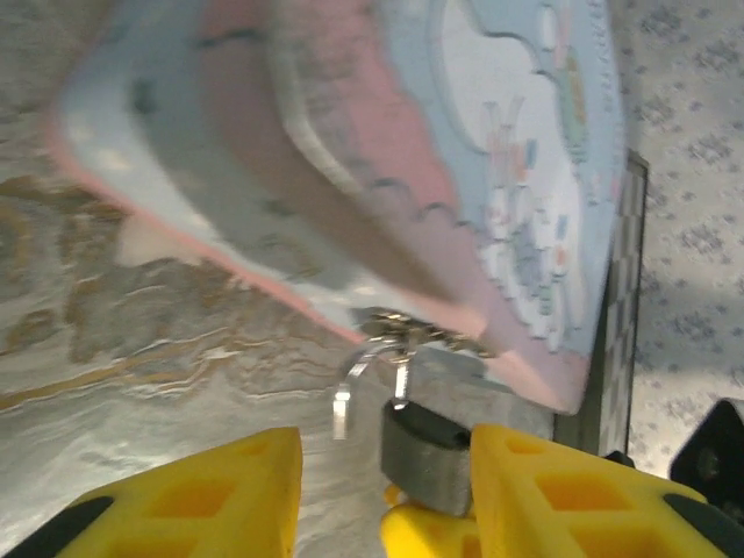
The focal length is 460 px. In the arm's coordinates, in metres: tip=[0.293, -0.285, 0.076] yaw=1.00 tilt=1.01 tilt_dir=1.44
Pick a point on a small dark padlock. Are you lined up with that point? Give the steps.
Small dark padlock: pixel (424, 458)
Where the gripper would land if lowered vertically: (207, 395)
Gap right in the picture ~ 0.038 m
Gap up in the picture ~ -0.020 m
Picture right, in the arm's axes = (cos(yaw), sin(yaw)) = (cos(1.00), sin(1.00)) = (0.540, 0.841)
Picture up, in the arm's axes = (-sin(yaw), cos(yaw)) = (-0.841, 0.540)
Move = gap right * picture right + gap up * picture up = 0.038 * (0.540, 0.841) + (-0.020) * (-0.841, 0.540) = (0.037, 0.021) m
Target = tip + move = (0.293, -0.285) + (0.037, 0.021) = (0.330, -0.264) m
Length of the move = sqrt(0.037**2 + 0.021**2) = 0.043 m
Lined up (within 0.02 m)? 0.043 >= 0.02, so no
